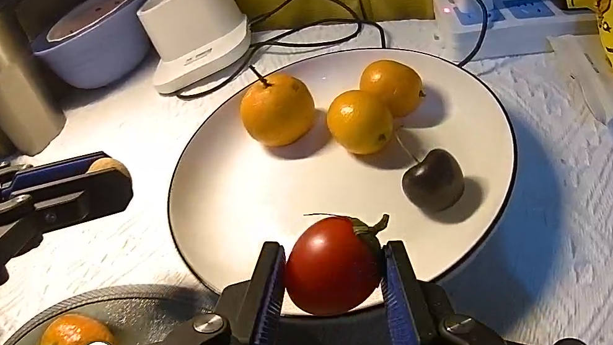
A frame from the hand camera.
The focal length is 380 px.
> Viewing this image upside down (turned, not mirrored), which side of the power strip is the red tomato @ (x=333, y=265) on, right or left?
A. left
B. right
B. right
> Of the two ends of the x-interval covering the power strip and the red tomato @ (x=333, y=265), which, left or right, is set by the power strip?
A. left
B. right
B. right
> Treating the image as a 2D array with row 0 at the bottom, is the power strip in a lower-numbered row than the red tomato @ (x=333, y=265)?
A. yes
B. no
B. no
